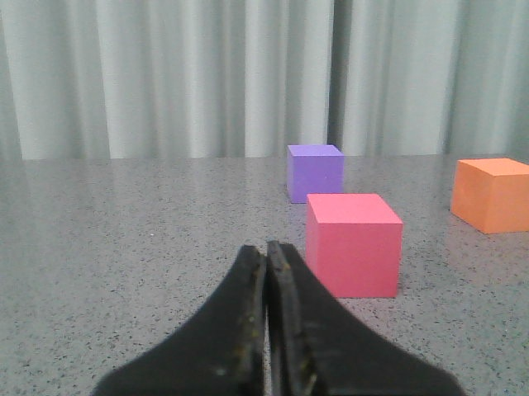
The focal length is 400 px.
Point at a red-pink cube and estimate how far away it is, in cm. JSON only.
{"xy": [353, 247], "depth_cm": 29.0}
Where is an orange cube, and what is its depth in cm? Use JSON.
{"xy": [491, 186], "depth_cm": 40.0}
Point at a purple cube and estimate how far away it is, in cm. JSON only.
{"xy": [315, 171], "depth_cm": 48.2}
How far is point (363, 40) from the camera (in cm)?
67.2
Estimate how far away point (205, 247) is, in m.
0.380
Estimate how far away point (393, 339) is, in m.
0.260
